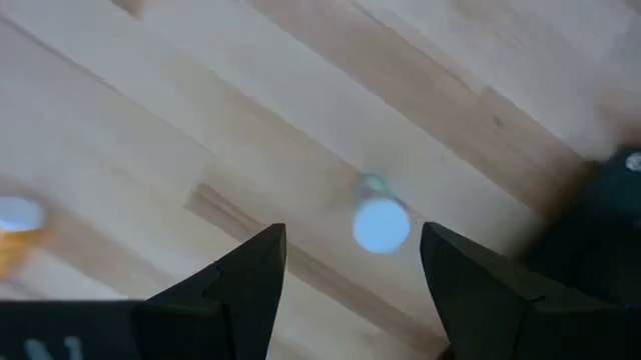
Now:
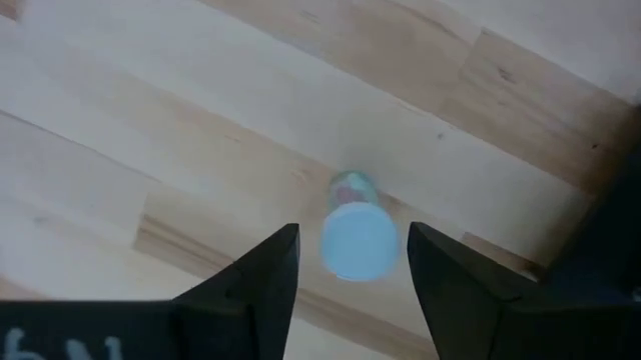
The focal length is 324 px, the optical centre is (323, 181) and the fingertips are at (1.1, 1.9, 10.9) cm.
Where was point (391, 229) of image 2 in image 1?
[405, 221]
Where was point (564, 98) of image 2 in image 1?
[539, 147]
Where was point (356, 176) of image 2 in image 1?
[374, 179]
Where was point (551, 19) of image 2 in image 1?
[539, 88]
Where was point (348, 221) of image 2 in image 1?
[374, 211]
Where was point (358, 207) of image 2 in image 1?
[382, 200]
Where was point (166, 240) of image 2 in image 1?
[214, 205]
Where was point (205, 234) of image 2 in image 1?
[247, 205]
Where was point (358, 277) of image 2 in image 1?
[379, 249]
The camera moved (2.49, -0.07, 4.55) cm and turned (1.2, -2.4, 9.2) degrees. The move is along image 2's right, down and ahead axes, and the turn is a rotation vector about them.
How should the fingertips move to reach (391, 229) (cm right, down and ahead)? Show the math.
Same point in image 1: (405, 221)
Lens distortion: small
Without the rotation = (405, 221) rotated by (-1.2, 2.4, -9.2) degrees = (426, 213)
Parallax in x = 426 - 391 = 35 px
Pixels from centre = 426 - 323 = 103 px
Depth = (focal length * move right - pixels from centre * move ahead) / parallax = (324 * 2.49 - 103 * 4.55) / 35 = (806.76 - 468.65) / 35 = 338.11 / 35 = 9.7 cm
Right of the camera = (x - centre x) * depth / focal length = (391 - 323) * 9.7 / 324 = 2.0 cm
Down from the camera = (y - centre y) * depth / focal length = (229 - 181) * 9.7 / 324 = 1.4 cm
From the fingertips = (right, down, depth) - fingertips = (2.0, 1.4, 9.7) - (1.1, 1.9, 10.9) = (0.9, -0.5, -1.2) cm
Between the fingers? yes
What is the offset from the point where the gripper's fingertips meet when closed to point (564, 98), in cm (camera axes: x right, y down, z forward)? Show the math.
Same point in image 1: (539, 147)
Lens distortion: small
Without the rotation = (539, 147) rotated by (-1.2, 2.4, -9.2) degrees = (550, 117)
Parallax in y = 117 - 98 = 19 px
Pixels from centre = 117 - 181 = -64 px
Depth = (focal length * move down - pixels from centre * move ahead) / parallax = (324 * (-0.07) - (-64) * 4.55) / 19 = (-22.68 - (-291.2)) / 19 = 268.52 / 19 = 14.1 cm
Right of the camera = (x - centre x) * depth / focal length = (564 - 323) * 14.1 / 324 = 10.5 cm
Down from the camera = (y - centre y) * depth / focal length = (98 - 181) * 14.1 / 324 = -3.6 cm
From the fingertips = (right, down, depth) - fingertips = (10.5, -3.6, 14.1) - (1.1, 1.9, 10.9) = (9.4, -5.5, 3.2) cm
Between the fingers? no
